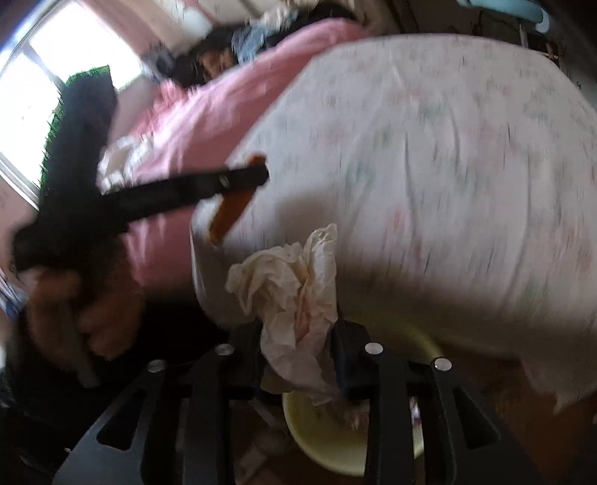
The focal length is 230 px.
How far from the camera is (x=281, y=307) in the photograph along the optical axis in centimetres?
9.8

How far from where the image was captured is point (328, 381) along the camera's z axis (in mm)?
92

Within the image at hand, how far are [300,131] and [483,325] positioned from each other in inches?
9.51

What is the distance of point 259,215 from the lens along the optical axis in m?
0.187

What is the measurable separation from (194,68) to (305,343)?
1.405 m

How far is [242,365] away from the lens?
2.86 inches

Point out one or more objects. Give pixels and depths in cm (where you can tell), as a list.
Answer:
- yellow bin (328, 444)
- crumpled white tissue (294, 291): 10.0 cm
- peel (231, 212): 14.2 cm

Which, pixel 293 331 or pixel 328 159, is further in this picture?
pixel 328 159

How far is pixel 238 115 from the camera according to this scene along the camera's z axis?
1.110ft

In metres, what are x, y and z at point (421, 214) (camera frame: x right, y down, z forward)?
(0.073, -0.021, 0.120)

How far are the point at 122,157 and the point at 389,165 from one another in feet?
2.888

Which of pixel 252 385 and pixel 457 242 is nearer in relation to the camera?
pixel 252 385

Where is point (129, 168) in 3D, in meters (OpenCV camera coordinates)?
(-0.533, -0.260, 0.544)

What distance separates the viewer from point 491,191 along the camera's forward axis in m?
0.102

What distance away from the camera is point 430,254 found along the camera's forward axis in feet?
0.351

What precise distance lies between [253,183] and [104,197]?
96 mm

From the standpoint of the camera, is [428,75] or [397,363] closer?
[397,363]

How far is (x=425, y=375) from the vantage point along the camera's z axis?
64 mm
